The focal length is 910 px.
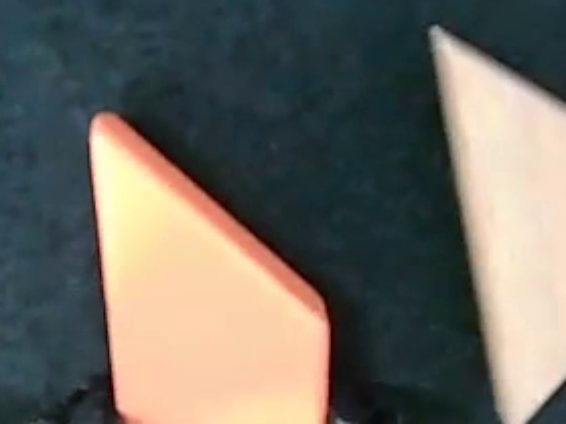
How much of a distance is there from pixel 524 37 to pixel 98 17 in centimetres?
4.5

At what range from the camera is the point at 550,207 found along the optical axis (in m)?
0.10

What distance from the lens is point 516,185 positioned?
0.10 m

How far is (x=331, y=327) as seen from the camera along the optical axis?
113mm

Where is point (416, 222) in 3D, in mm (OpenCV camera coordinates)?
(16, 1, 107)

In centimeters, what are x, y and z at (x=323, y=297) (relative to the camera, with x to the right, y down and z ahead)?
(0.5, 1.0, 11.1)

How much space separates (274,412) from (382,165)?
1.31 inches

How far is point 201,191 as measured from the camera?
104 mm

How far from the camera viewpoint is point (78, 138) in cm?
10.3

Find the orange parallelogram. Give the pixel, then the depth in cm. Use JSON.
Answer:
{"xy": [201, 360], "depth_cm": 11.0}

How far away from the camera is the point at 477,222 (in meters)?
0.10

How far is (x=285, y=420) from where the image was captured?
0.11m

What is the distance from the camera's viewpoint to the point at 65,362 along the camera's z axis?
11.4 centimetres

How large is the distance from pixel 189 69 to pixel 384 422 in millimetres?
49
